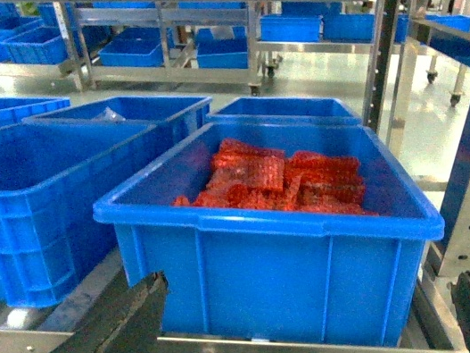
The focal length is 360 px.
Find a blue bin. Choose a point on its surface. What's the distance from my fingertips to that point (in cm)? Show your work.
Where the fingertips would meet: pixel (307, 283), depth ≈ 10.1 cm
Blue bin: pixel (311, 278), depth ≈ 37.3 cm
Forward = object depth − fingertip depth = 37.3 − 10.1 = 27.2 cm
Right of the fingertips ≈ 2.9 cm
Down from the fingertips ≈ 5.6 cm
Straight-line distance = √(forward² + right² + down²) = √(27.2² + 2.9² + 5.6²) = 27.9 cm
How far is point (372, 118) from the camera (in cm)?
103.1
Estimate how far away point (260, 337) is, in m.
0.418
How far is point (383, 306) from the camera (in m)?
0.382
